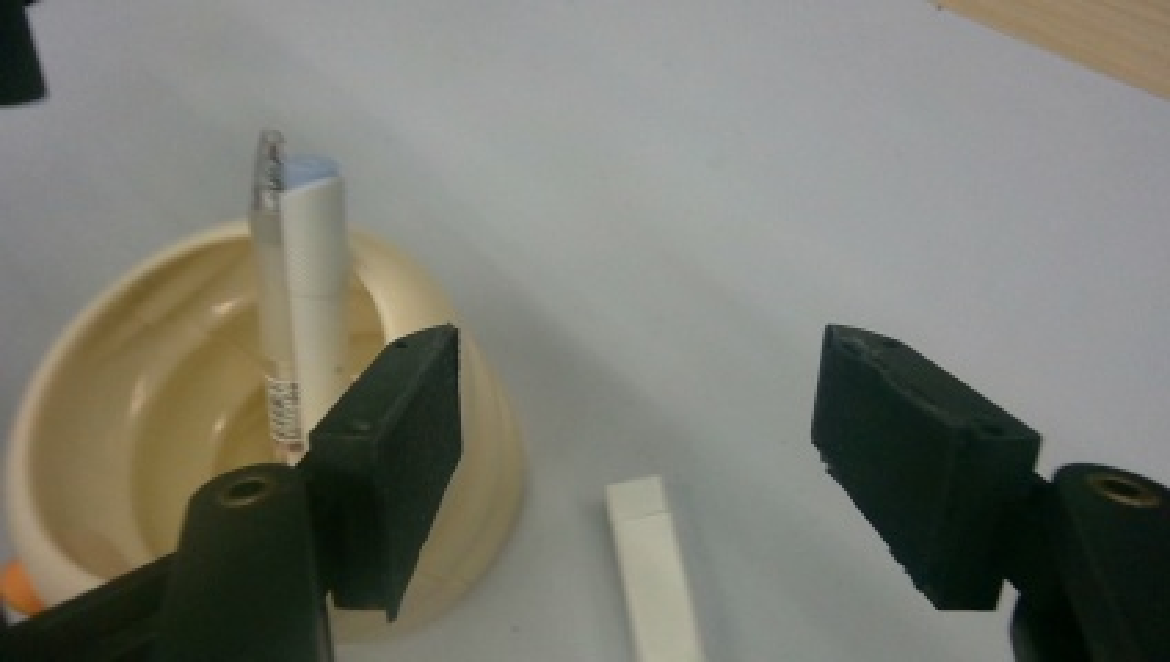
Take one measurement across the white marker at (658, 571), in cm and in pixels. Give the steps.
Real size ≈ 1.9 cm
Opposite edges: (622, 579), (684, 567)
Size in pixels = √((684 - 622)² + (579 - 567)²) = 63 px
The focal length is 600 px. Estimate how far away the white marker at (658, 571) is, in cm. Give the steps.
Distance = focal length × real size / size in pixels = 600 × 1.9 / 63 = 18.1 cm
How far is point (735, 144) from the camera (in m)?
0.260
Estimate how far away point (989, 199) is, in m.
0.236
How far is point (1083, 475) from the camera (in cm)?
6.5
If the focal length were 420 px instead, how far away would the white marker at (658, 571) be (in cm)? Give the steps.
Distance = focal length × real size / size in pixels = 420 × 1.9 / 63 = 12.7 cm
